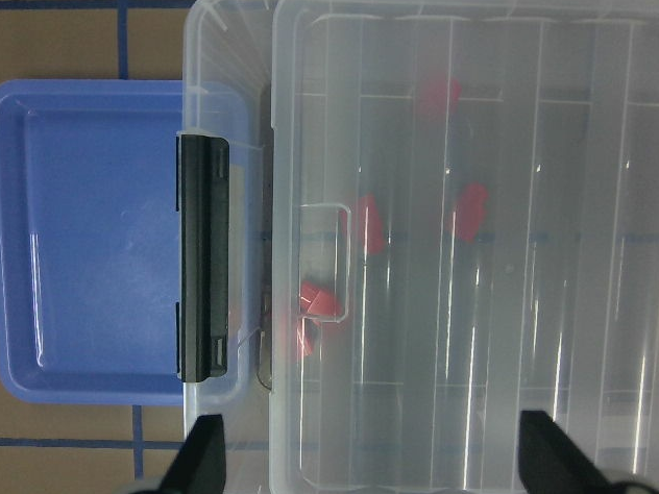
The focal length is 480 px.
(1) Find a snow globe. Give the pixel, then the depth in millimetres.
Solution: This photo doesn't show any snow globe.
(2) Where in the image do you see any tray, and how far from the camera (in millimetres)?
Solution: (89, 238), 516 mm
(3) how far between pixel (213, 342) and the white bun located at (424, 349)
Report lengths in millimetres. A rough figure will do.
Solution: I don't see the white bun anywhere in the frame.
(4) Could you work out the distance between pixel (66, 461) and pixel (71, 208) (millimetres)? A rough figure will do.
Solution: I get 288 mm.
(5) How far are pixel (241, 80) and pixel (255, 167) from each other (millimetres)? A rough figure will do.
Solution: It comes to 91 mm.
